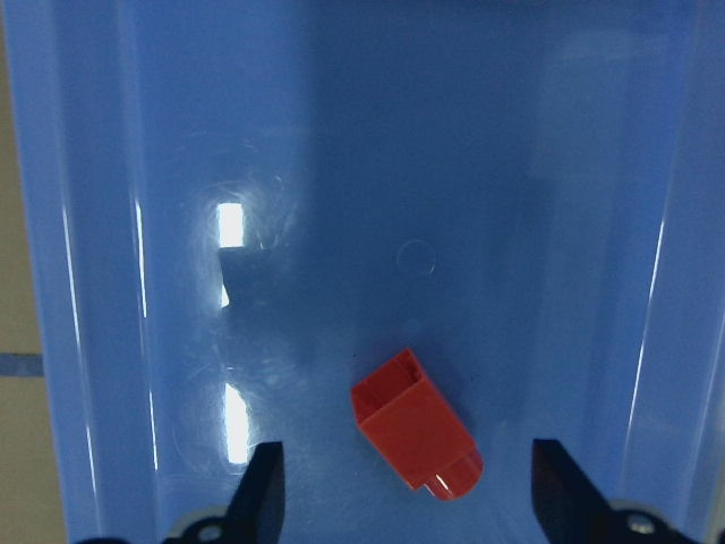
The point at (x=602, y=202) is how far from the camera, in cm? 21.7 centimeters from the camera.
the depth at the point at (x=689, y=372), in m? That's 0.223 meters.
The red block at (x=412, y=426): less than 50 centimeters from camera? Yes
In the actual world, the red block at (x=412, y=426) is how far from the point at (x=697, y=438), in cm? That's roughly 13.2 centimeters.
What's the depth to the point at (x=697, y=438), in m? Close to 0.229 meters.
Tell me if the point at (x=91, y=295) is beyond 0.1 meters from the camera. Yes
